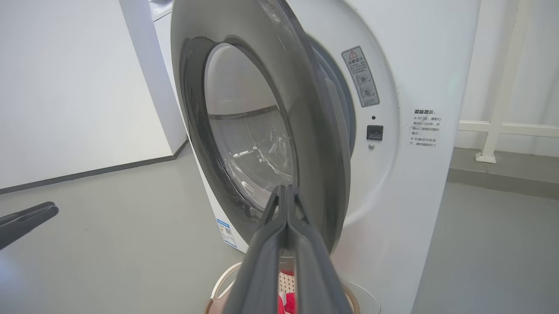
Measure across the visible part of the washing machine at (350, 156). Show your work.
Actual size: about 48.0 cm
Opposite edges: (195, 156), (450, 156)
Apparent size = 450 - 195 = 255 px
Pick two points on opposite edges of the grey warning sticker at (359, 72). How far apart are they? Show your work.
Actual size: about 7.9 cm
Opposite edges: (350, 49), (372, 104)
Apparent size = sqrt((372 - 350)^2 + (104 - 49)^2) = 59 px
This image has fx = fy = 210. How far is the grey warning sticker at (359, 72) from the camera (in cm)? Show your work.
Depth = focal length * actual size / apparent size = 210 * 7.9 / 59 = 28.1 cm
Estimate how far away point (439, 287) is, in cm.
51.2
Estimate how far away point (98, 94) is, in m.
1.324
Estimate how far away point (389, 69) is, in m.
0.248
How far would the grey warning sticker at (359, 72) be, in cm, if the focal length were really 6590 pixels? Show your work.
Depth = focal length * actual size / apparent size = 6590 * 7.9 / 59 = 882.4 cm
